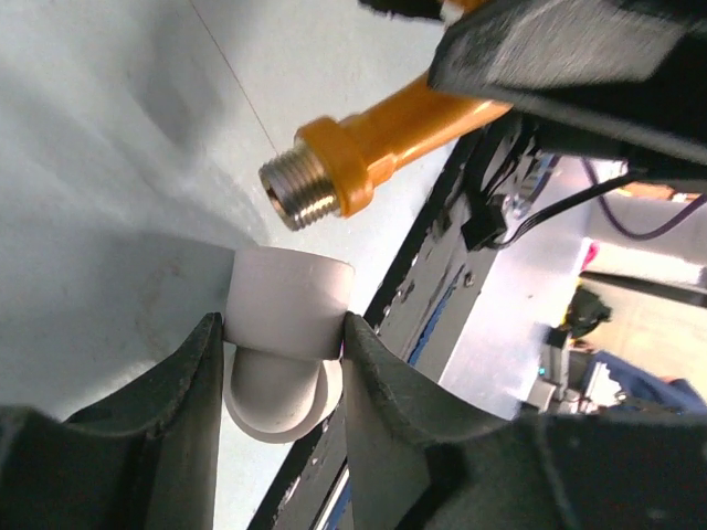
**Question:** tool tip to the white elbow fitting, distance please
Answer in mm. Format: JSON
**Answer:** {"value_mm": 24}

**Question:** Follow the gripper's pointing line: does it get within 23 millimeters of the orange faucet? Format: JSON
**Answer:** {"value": false}

